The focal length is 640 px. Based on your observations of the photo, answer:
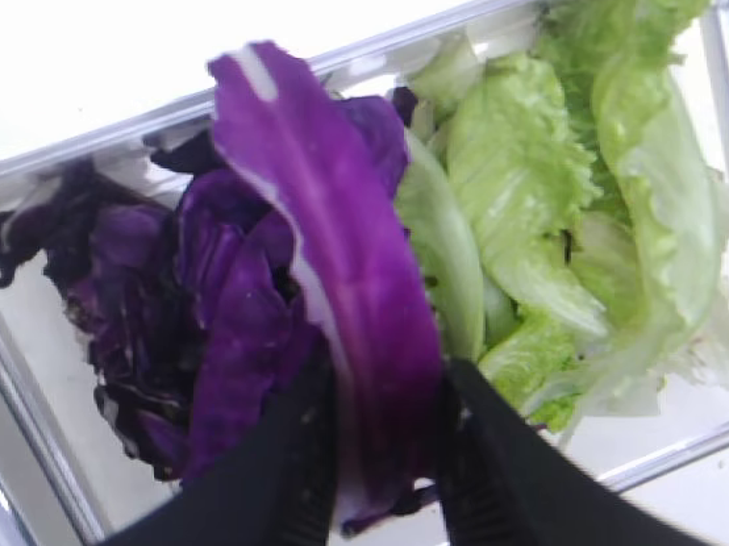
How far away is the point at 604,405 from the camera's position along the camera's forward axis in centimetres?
18.4

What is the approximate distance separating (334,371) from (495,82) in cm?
7.9

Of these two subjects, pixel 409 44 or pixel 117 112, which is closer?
pixel 409 44

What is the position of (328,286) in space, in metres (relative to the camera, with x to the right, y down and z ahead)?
(-0.006, 0.002, 0.102)

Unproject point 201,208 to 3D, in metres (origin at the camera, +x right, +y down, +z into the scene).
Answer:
(-0.041, -0.017, 0.166)

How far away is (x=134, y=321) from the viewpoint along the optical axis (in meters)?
0.17

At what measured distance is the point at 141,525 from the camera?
0.224 feet

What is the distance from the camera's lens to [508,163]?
0.16 metres

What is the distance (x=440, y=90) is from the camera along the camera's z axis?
0.17m

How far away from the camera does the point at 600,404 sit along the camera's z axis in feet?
0.60

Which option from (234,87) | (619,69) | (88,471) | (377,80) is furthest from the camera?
(88,471)

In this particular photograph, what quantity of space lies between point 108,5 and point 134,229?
6.2 cm

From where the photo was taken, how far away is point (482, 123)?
15.5 cm

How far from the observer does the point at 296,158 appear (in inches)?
3.93

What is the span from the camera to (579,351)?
18.5 centimetres

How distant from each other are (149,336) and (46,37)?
8.4 cm

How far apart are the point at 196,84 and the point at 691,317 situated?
0.15m

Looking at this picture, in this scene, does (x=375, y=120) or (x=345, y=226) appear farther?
(x=375, y=120)

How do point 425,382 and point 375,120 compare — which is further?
point 375,120

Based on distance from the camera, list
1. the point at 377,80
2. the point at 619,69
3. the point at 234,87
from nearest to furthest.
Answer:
1. the point at 234,87
2. the point at 619,69
3. the point at 377,80

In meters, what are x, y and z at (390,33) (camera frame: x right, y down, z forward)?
(0.006, -0.056, 0.149)

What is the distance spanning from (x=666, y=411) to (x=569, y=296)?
8.5 centimetres

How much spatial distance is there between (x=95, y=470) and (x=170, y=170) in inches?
3.81
